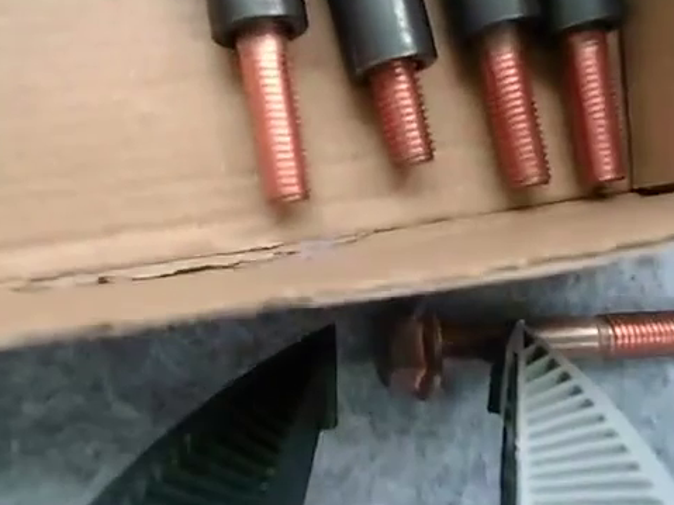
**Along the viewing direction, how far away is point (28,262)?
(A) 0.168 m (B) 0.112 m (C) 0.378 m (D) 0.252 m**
(B) 0.112 m

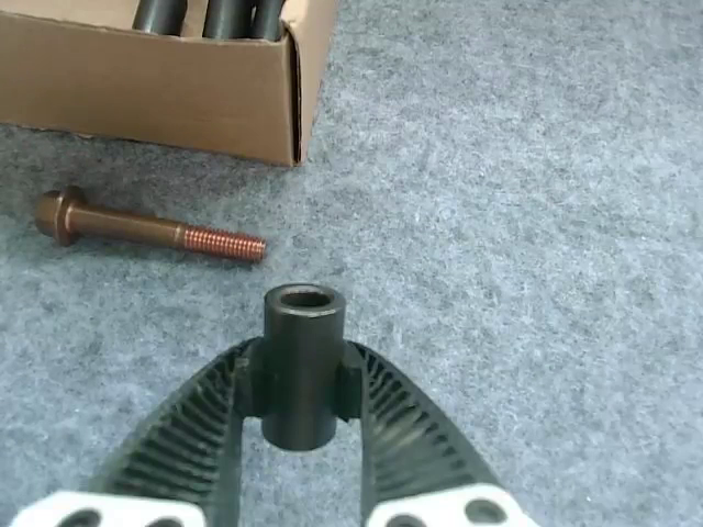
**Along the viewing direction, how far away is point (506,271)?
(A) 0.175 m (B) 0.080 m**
(A) 0.175 m

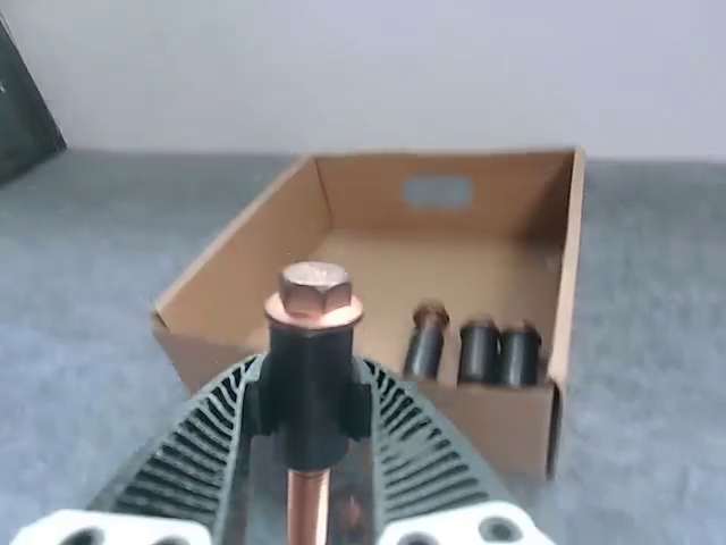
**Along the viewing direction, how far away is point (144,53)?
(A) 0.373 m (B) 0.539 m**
(B) 0.539 m

